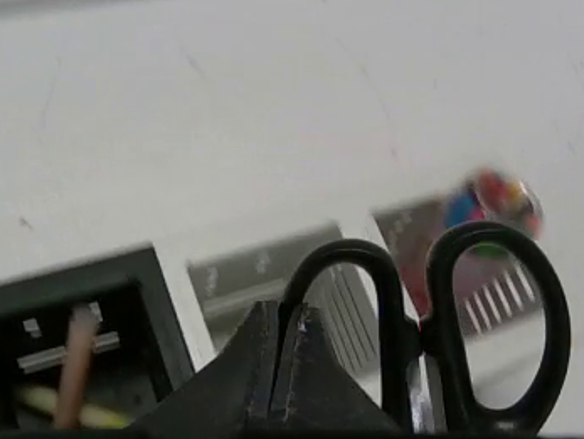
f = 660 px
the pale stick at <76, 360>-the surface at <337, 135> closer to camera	pale stick at <76, 360>
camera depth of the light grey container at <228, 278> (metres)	0.316
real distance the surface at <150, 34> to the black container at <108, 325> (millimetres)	277
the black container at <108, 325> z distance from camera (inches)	12.4
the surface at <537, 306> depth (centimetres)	32.0
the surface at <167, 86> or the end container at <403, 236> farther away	surface at <167, 86>
